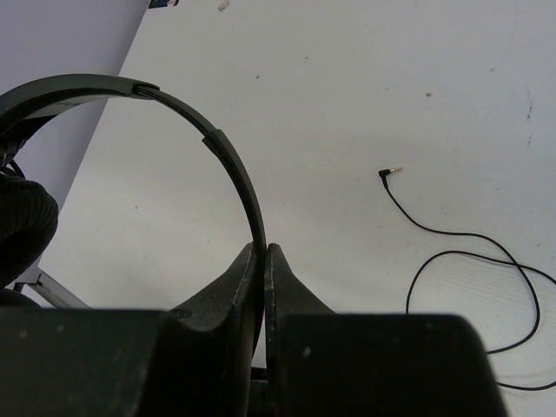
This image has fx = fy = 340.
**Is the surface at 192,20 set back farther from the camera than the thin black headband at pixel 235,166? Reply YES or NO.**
YES.

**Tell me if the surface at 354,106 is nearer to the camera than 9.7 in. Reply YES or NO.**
NO.

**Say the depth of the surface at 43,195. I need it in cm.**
Approx. 15.5 cm.

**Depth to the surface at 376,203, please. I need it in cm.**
Approx. 42.9 cm.

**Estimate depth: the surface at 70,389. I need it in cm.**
Approx. 3.0 cm.

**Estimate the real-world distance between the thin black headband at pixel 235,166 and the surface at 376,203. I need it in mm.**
Approx. 335 mm.

